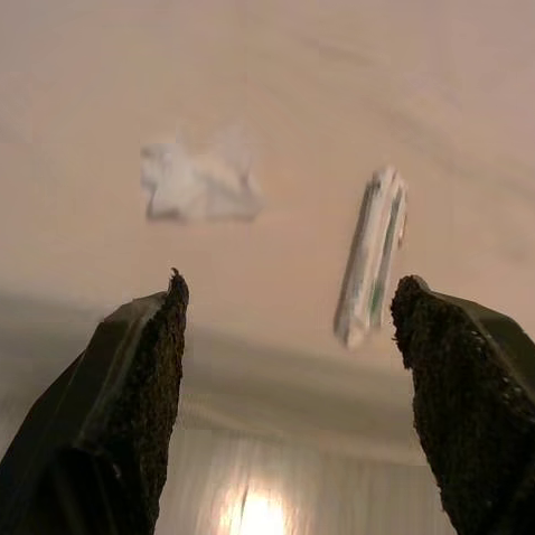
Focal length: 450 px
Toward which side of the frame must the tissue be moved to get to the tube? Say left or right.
Right.
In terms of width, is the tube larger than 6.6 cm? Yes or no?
No.
